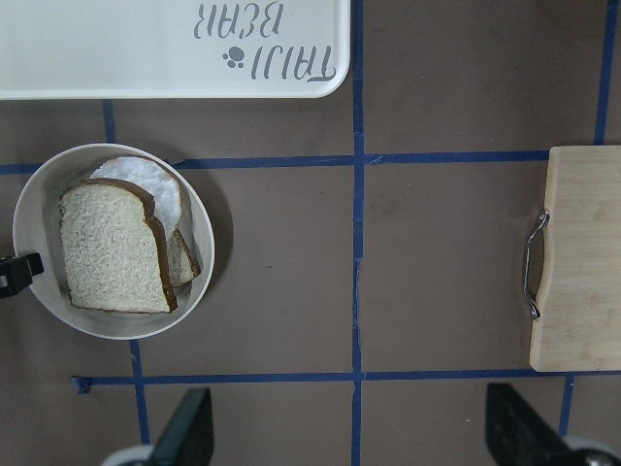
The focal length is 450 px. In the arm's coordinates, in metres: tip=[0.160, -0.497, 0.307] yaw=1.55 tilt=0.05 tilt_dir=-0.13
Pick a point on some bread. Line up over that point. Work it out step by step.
Bread: at (113, 238)
Spot straight below the gripper: (326, 240)
Offset right in the image ~ -0.205 m
Offset up in the image ~ 0.013 m
Image right, in the arm's axes = (cos(yaw), sin(yaw)) = (cos(1.55), sin(1.55)) = (0.021, 1.000)
Image up, in the arm's axes = (-sin(yaw), cos(yaw)) = (-1.000, 0.021)
Move = offset right * image right + offset up * image up = -0.205 * (0.021, 1.000) + 0.013 * (-1.000, 0.021) = (-0.017, -0.205) m
Goal = tip + move = (0.160, -0.497) + (-0.017, -0.205) = (0.143, -0.702) m
Length of the move = sqrt((-0.017)**2 + (-0.205)**2) = 0.206 m
Lined up before moving (within 0.02 m)? 0.206 >= 0.02, so no
